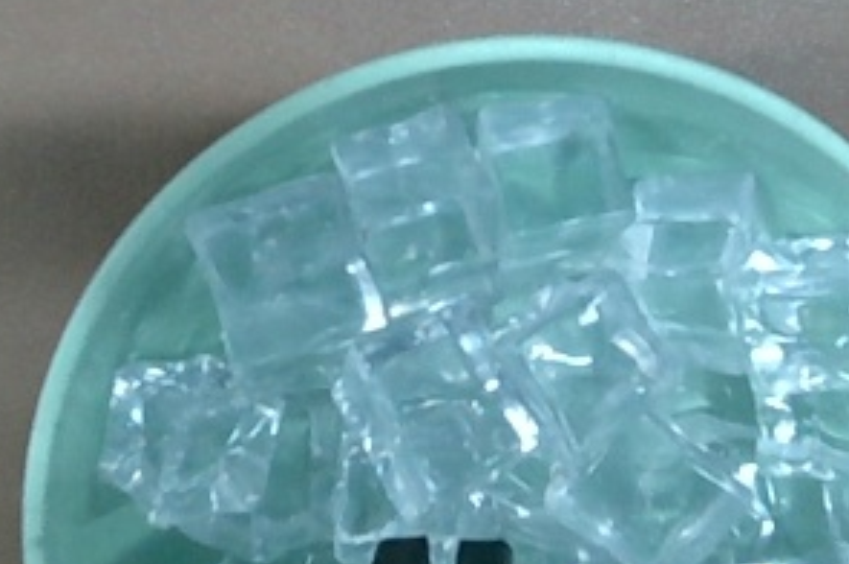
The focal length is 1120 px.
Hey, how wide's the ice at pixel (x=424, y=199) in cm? My estimate is 1.9 cm.
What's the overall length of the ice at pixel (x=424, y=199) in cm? It's 2.7 cm long.
